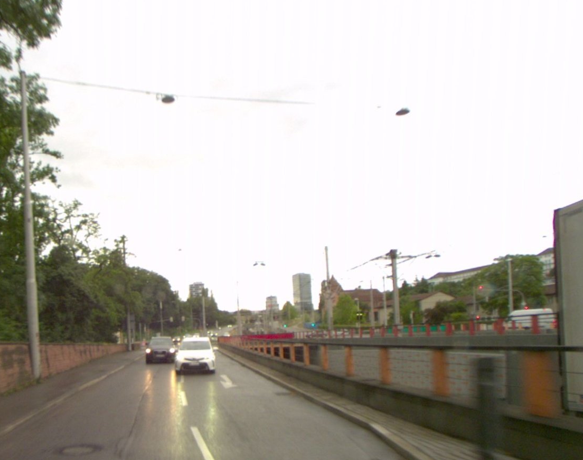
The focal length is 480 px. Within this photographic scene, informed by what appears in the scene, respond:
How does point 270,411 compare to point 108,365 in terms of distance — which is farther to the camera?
point 108,365

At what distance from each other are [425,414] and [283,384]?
7964 millimetres

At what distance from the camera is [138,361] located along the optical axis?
29.4 meters

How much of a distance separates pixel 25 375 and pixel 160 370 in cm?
896

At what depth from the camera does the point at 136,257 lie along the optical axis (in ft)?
125

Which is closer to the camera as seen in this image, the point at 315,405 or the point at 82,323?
the point at 315,405

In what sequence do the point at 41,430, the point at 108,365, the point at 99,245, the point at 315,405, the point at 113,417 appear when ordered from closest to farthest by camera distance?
the point at 41,430, the point at 113,417, the point at 315,405, the point at 108,365, the point at 99,245

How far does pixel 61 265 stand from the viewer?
26.2 meters

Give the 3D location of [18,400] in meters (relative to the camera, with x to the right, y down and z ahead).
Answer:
(-7.44, 4.45, 11.35)

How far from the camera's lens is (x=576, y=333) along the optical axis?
7783mm

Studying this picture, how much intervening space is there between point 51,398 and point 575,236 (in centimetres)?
1169

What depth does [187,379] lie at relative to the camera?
18.4 metres

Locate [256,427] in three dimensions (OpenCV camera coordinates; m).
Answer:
(-0.60, 3.61, 8.72)

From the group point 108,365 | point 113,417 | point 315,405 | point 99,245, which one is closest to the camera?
point 113,417

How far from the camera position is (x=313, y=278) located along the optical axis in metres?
63.2

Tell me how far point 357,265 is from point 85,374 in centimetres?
3253

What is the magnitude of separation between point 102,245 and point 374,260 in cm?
2344

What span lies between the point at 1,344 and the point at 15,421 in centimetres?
754

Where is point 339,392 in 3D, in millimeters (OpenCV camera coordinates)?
(1080, 3706, 11420)

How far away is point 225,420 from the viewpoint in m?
9.33

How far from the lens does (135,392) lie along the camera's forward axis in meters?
14.0

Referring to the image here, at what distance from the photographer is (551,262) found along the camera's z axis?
8.45 meters

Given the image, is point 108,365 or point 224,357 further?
point 224,357
